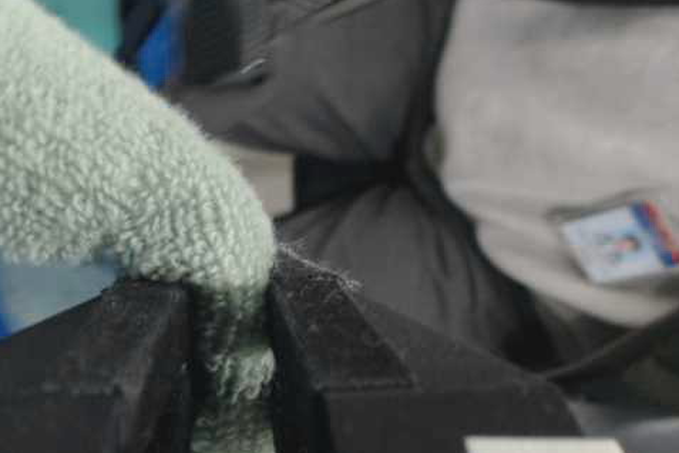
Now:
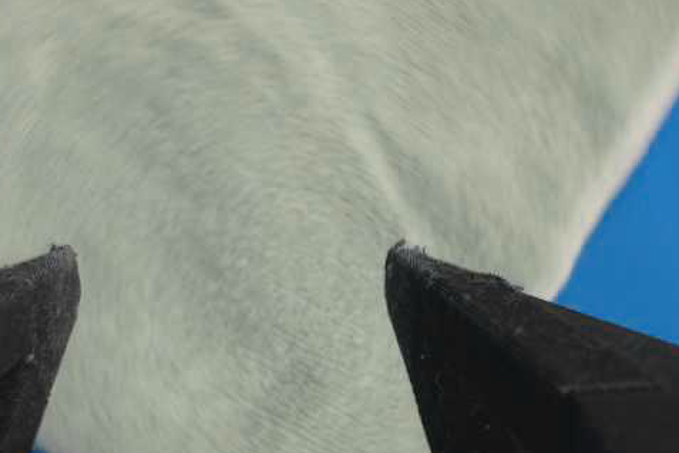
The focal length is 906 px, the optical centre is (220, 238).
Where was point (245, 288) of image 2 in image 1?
out of view
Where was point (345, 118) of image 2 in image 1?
out of view
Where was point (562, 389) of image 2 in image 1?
on the gripper
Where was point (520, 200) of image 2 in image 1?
out of view
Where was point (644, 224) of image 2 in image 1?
out of view
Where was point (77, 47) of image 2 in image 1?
out of view
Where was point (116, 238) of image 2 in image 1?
out of view
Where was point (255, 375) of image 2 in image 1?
out of view
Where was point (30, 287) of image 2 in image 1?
on the gripper
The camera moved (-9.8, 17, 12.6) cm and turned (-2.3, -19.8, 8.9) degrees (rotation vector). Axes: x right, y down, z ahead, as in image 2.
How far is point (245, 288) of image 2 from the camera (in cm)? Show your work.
Match in image 1: out of view, so can't triangulate
Depth by eye ~ 30.6 cm
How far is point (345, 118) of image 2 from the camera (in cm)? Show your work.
Match in image 1: out of view, so can't triangulate
Depth by eye ~ 31.1 cm
